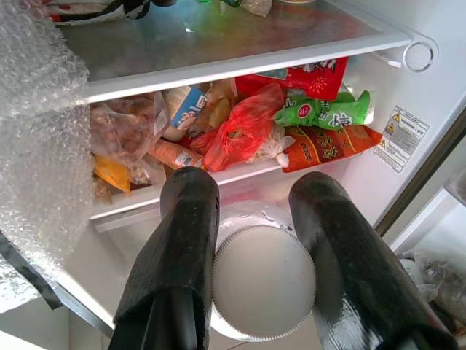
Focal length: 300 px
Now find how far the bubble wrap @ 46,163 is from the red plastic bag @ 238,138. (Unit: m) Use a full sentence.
The estimated distance from the bubble wrap @ 46,163 to the red plastic bag @ 238,138 is 0.301 m.
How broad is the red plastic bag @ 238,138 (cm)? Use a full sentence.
For the red plastic bag @ 238,138, the width is 7.4 cm.
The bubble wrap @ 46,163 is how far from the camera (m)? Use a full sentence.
From the lens, the bubble wrap @ 46,163 is about 0.292 m away.
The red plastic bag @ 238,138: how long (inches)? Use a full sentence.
The span of the red plastic bag @ 238,138 along its longest direction is 7.2 in.
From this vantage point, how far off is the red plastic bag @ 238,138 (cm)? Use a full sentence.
In this image, the depth of the red plastic bag @ 238,138 is roughly 52.0 cm.
